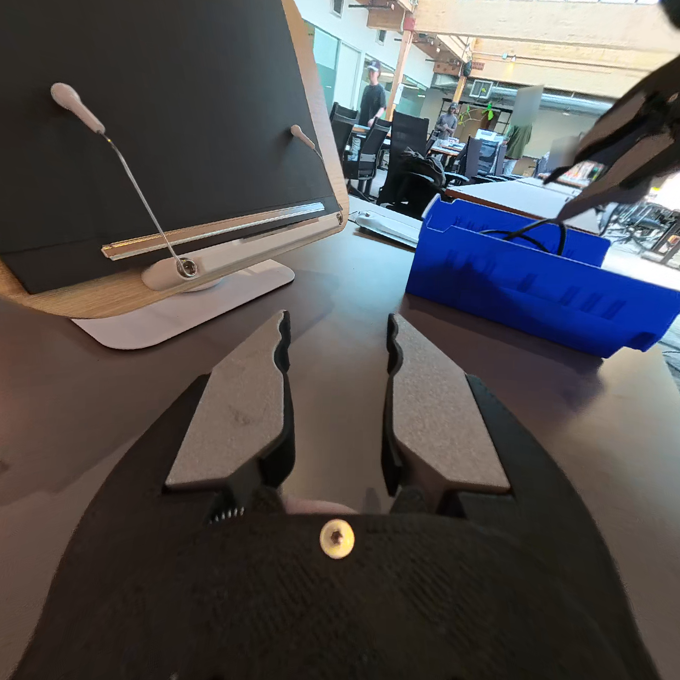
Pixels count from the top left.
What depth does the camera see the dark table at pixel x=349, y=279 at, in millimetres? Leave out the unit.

406

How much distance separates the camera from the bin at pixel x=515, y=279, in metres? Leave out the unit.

0.338

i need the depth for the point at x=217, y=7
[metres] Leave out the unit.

0.212

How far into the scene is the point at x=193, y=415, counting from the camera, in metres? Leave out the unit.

0.078

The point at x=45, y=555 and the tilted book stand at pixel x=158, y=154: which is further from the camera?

tilted book stand at pixel x=158, y=154

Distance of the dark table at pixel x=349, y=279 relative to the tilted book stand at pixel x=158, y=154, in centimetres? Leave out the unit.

26.6

